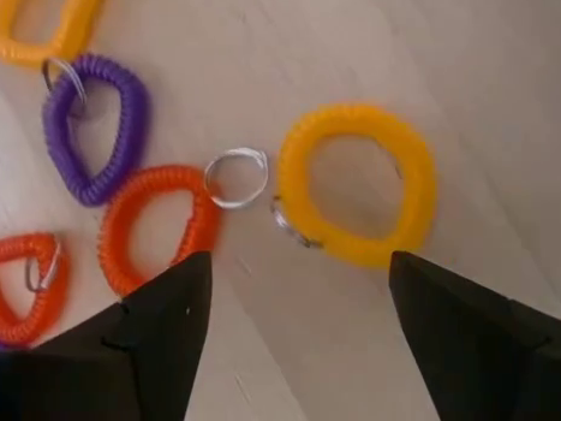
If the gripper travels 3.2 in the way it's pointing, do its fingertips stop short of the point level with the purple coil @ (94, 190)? no
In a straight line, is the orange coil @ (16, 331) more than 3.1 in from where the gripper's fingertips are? yes
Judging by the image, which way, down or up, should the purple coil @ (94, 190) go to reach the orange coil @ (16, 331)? down
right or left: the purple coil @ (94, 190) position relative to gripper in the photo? left
